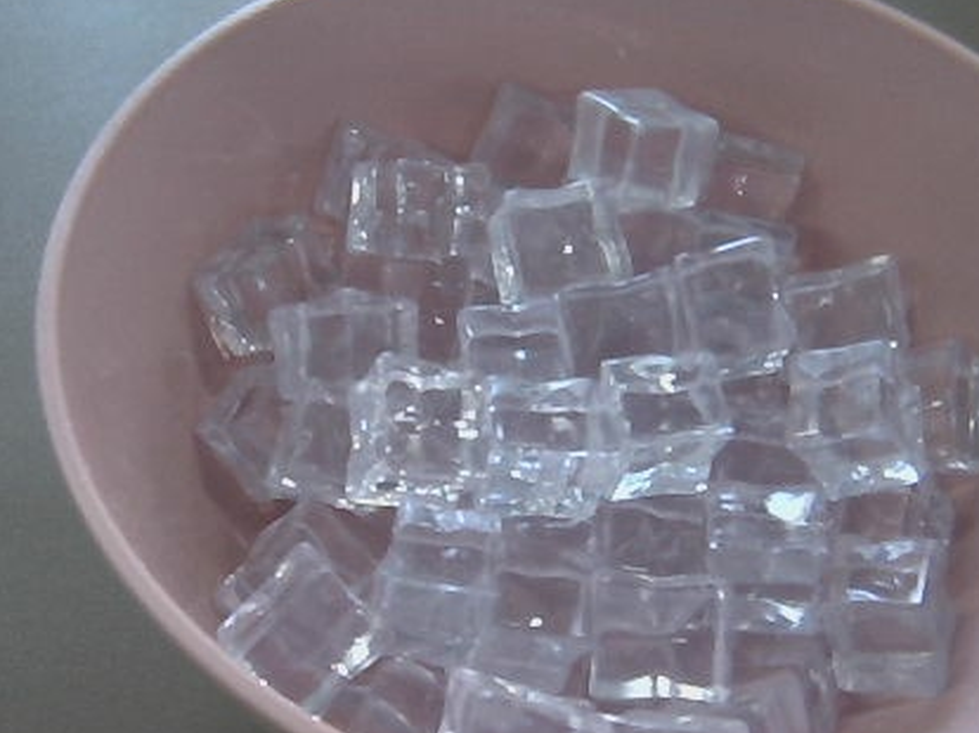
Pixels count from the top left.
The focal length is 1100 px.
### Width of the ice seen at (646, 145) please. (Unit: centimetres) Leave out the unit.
3.6

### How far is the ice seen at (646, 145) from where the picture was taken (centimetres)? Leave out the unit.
27.8

